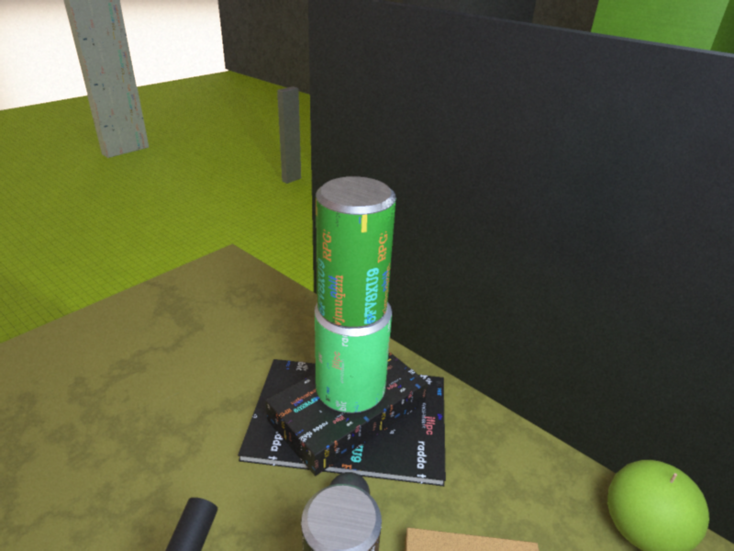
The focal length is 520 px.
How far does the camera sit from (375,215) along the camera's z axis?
1.348 ft

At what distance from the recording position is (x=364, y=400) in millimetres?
523

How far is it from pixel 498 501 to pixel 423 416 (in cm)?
11.6

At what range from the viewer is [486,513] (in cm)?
49.5

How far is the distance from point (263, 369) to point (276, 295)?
0.154 metres

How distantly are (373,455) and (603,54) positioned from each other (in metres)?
0.493

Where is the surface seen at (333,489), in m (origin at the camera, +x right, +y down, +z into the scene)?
(-0.023, 0.148, 0.360)

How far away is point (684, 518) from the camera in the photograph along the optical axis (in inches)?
16.93

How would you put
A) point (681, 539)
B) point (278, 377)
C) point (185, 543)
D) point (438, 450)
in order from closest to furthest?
point (185, 543), point (681, 539), point (438, 450), point (278, 377)

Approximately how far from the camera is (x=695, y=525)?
43.1 cm

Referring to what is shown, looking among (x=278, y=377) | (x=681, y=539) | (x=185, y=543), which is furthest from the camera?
(x=278, y=377)

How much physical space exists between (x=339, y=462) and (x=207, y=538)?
13.6 centimetres

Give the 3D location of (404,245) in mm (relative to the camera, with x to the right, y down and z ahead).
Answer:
(63, -51, 889)

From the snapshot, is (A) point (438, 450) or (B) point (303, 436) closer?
(B) point (303, 436)

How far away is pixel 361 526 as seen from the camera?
33.9cm

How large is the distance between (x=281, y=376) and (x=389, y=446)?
157 millimetres

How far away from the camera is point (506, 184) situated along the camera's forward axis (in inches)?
28.02

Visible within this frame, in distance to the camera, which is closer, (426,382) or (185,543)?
(185,543)

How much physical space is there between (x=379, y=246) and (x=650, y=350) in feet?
1.446

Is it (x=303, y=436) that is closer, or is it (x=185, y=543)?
(x=185, y=543)

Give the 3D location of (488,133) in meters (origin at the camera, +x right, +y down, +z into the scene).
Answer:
(0.163, -0.190, 0.699)

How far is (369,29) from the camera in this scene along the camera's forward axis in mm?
761

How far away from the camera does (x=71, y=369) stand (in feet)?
2.056
